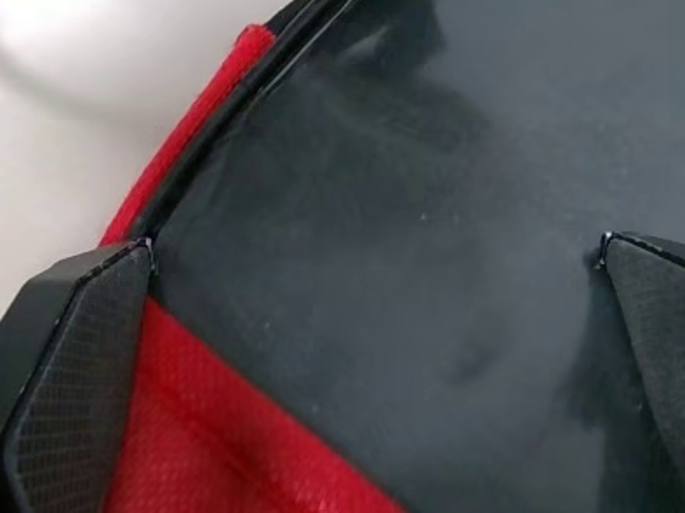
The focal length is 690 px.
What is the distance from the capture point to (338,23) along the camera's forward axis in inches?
4.60

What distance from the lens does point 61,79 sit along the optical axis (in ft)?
0.422

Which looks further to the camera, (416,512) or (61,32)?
(61,32)

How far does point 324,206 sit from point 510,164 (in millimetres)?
31

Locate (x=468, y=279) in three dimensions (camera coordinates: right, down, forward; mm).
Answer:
(19, 3, 106)

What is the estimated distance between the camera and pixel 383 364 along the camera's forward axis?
0.100 meters

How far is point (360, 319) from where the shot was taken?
0.334 ft

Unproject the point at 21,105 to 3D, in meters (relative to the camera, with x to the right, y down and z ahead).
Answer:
(-0.061, -0.029, 0.126)

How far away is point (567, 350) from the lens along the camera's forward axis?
0.103 meters

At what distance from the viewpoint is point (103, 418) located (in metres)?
0.080

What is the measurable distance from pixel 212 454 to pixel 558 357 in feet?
0.166

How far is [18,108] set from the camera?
126 millimetres

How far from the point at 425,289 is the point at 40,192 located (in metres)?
0.070

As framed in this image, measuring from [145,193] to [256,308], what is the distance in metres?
0.023

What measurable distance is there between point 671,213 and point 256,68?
0.229 ft

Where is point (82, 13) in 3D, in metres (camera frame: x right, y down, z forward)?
(-0.053, -0.050, 0.135)

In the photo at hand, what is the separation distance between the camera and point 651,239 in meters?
0.095

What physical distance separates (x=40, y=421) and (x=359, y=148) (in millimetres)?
65

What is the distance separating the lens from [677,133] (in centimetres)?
11.7

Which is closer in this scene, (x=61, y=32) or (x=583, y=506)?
(x=583, y=506)
